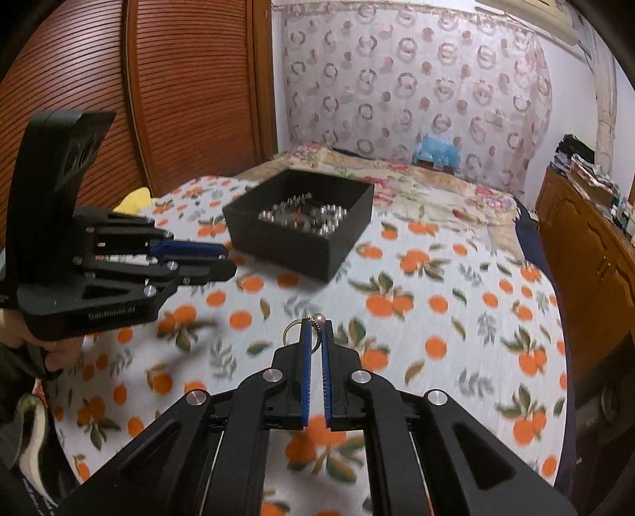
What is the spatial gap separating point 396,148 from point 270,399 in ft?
7.112

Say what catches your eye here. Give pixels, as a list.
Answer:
- gold ring (295, 331)

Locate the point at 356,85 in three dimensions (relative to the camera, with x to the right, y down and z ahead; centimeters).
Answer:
(33.1, -151.3, 160.2)

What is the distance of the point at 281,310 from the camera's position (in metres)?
0.215

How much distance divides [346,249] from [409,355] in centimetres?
12.6

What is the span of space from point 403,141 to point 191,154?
5.397ft

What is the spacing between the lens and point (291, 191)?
0.335 meters

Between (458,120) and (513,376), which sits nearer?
(513,376)

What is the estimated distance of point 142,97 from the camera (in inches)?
22.00

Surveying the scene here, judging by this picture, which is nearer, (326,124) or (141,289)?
(141,289)

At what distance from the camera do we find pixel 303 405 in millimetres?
71

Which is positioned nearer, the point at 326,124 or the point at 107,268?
the point at 107,268

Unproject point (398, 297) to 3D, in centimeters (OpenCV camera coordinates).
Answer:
(7.7, 2.8, 22.0)

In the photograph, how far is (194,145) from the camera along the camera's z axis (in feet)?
2.956

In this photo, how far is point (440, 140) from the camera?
160.6 centimetres

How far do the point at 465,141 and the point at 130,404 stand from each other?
2.221 m

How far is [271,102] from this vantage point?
1.848m

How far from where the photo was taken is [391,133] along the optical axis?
176.5 centimetres
